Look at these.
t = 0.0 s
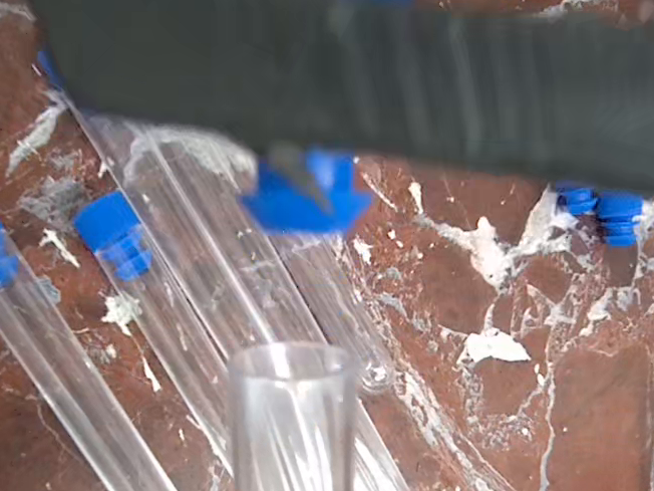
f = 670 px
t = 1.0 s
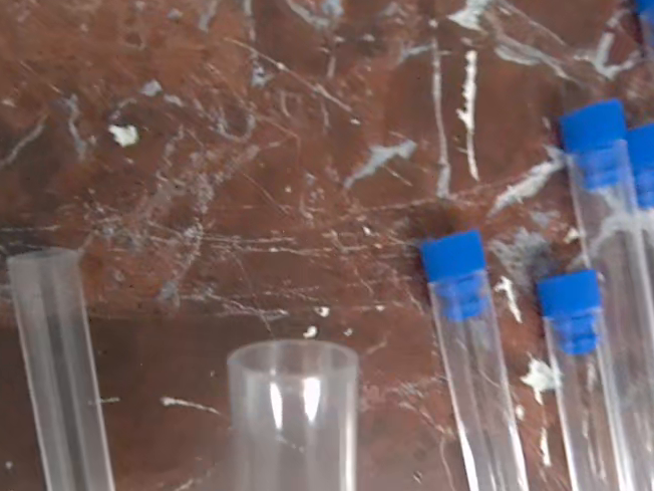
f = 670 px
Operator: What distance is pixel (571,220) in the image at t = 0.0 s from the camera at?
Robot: 269 mm
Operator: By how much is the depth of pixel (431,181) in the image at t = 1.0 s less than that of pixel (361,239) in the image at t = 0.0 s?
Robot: 40 mm
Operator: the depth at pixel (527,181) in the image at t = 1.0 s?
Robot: 195 mm
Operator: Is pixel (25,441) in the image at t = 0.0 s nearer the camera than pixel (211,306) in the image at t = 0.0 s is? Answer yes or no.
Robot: yes
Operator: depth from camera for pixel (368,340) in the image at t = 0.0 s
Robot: 221 mm
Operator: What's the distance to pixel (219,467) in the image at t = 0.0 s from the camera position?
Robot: 192 mm
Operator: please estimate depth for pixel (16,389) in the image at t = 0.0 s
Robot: 174 mm
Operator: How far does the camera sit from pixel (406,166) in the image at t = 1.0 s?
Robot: 187 mm
